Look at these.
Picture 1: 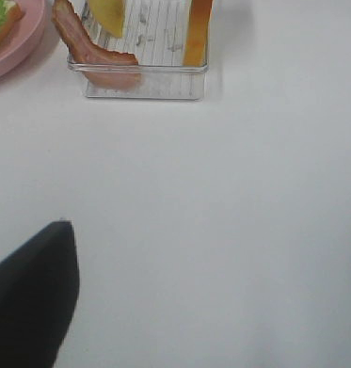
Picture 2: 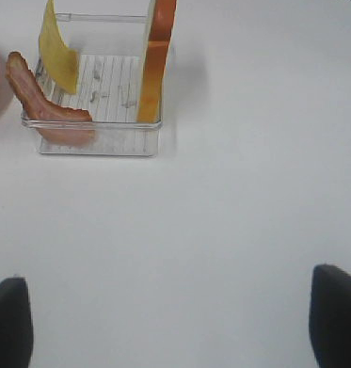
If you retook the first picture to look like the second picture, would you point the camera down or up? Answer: up
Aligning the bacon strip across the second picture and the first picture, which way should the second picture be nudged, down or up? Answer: up
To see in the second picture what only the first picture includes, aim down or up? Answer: down
